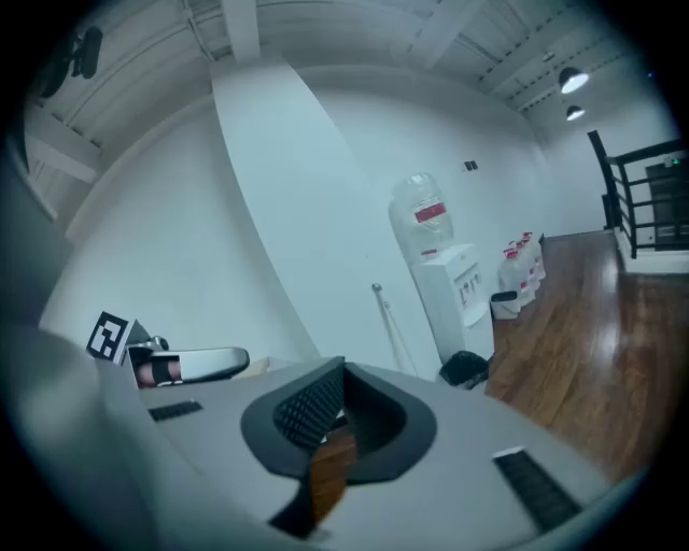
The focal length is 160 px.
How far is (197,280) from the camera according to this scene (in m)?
0.730

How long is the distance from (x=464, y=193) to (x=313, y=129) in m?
1.333

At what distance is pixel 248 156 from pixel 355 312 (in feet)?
2.754

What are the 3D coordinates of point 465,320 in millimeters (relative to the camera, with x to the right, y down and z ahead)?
(672, 259, 764)

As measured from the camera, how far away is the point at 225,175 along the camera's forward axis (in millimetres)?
754

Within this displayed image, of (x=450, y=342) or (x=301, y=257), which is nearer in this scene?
(x=301, y=257)

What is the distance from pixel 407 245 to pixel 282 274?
0.707m

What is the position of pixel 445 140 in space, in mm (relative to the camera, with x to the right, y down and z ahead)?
(975, -1293, 1160)

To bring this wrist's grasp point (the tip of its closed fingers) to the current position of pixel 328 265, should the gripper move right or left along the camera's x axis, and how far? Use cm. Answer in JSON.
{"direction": "left", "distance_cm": 5.6}

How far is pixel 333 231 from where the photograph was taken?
651 millimetres

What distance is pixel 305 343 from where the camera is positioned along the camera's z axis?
2.847 feet

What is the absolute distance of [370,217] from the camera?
2.264 feet

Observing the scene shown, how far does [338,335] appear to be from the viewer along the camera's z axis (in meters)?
0.650

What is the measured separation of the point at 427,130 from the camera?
1115mm

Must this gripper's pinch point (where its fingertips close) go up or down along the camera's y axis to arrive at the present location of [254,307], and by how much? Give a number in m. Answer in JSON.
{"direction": "down", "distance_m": 0.130}

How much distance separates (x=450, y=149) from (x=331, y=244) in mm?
1610

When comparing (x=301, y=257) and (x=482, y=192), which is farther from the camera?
(x=482, y=192)

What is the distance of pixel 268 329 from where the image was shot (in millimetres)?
826

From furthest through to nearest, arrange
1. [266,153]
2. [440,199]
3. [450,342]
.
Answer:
[450,342]
[440,199]
[266,153]

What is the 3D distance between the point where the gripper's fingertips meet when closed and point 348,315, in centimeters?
56.7

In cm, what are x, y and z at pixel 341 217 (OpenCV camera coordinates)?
(-1.1, -23.4, 66.0)

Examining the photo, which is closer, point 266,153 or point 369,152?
point 266,153

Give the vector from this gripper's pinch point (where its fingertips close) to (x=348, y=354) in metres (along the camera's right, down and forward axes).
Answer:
(0.023, 0.296, 0.552)

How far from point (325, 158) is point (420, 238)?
2.029ft

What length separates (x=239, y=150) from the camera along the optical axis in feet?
1.828

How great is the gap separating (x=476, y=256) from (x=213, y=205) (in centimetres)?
152.7

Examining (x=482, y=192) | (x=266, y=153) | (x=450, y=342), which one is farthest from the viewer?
(x=482, y=192)
